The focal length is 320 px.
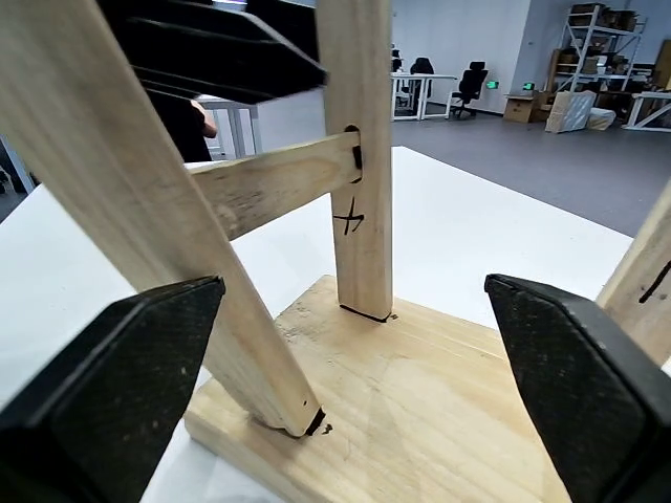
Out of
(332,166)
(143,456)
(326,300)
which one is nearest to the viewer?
(143,456)

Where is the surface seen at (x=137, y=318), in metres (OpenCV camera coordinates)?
(-0.041, 0.010, 0.063)

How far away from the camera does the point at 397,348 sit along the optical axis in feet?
0.657

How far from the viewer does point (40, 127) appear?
0.238ft

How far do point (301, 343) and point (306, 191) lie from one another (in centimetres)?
10.1

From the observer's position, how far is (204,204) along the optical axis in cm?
9.4

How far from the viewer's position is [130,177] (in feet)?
0.267

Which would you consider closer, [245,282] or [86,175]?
[86,175]

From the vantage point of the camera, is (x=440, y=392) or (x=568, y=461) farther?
(x=440, y=392)

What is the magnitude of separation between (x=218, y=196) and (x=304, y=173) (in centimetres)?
4.6

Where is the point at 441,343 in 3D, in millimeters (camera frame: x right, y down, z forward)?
(61, 48, 204)

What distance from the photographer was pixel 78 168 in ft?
0.261

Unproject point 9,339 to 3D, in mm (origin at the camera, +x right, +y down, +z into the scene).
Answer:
(-252, 54, 235)

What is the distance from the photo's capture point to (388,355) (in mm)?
195

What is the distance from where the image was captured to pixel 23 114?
6.9 centimetres

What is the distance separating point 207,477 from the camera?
0.160 metres

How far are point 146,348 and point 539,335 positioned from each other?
85mm

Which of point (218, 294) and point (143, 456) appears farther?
point (218, 294)

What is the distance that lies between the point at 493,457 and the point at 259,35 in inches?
7.41

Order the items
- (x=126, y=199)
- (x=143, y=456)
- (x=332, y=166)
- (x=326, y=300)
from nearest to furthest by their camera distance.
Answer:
(x=143, y=456) → (x=126, y=199) → (x=332, y=166) → (x=326, y=300)

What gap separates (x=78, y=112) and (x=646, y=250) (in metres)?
0.174

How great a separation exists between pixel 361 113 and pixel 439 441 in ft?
0.542

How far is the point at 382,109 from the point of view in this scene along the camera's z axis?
0.162 m
